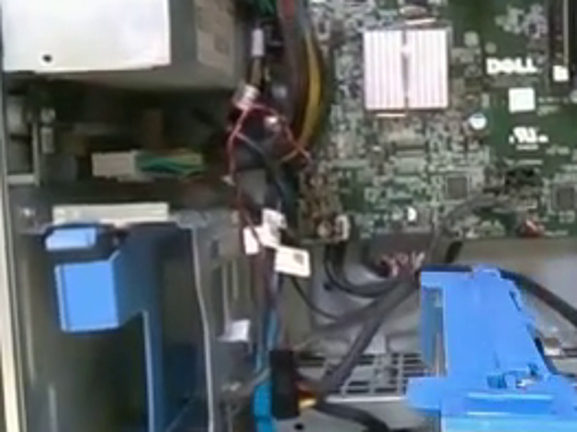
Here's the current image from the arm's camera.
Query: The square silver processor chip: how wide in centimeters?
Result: 4.5
